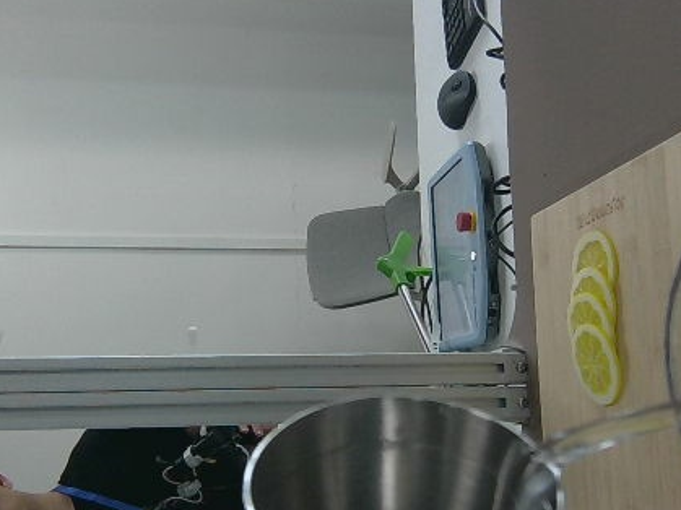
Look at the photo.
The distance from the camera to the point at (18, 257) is 98.6 inches.
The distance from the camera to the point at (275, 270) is 103.5 inches.
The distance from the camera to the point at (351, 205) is 107.1 inches.
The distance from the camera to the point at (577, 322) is 21.8 inches.
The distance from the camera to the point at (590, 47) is 23.8 inches.
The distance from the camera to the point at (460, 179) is 44.4 inches.
